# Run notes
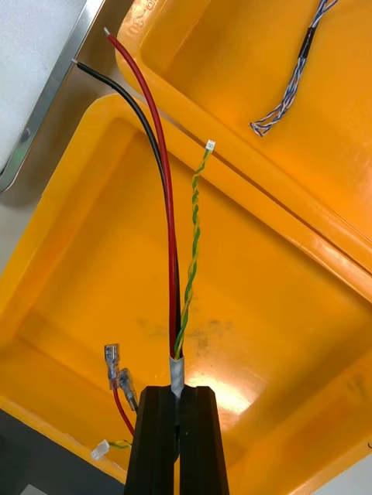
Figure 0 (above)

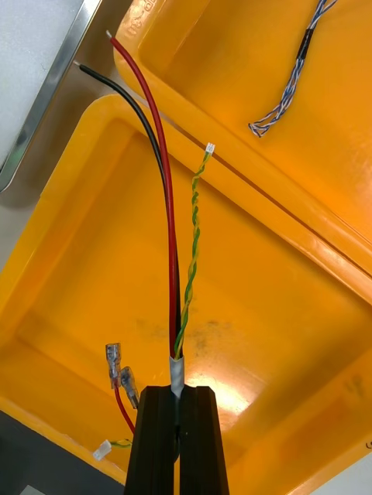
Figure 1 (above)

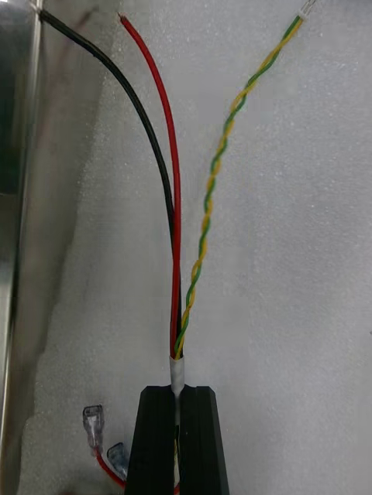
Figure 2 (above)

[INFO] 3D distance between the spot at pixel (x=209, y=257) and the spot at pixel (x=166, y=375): 5.0 cm
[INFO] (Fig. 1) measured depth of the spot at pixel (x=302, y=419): 31.7 cm
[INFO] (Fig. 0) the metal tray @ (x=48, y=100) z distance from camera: 22.8 cm
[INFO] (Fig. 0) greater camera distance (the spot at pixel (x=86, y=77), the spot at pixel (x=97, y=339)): the spot at pixel (x=97, y=339)
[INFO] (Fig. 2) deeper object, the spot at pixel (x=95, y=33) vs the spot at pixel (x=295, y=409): the spot at pixel (x=295, y=409)
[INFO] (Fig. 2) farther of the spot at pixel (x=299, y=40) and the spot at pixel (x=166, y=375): the spot at pixel (x=166, y=375)
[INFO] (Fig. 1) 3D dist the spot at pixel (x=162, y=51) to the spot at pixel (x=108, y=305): 23.0 cm
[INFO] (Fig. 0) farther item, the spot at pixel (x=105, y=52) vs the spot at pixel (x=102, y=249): the spot at pixel (x=102, y=249)
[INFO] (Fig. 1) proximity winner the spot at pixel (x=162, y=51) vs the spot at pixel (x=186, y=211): the spot at pixel (x=162, y=51)
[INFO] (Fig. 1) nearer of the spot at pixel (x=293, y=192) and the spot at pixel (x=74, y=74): the spot at pixel (x=293, y=192)
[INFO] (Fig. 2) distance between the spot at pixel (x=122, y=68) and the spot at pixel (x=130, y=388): 11.4 cm
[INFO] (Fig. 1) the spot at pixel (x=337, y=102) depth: 23.1 cm
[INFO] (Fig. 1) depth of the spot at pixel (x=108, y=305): 31.4 cm
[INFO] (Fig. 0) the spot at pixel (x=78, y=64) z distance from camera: 22.2 cm
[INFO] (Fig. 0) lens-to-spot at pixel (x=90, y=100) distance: 25.4 cm
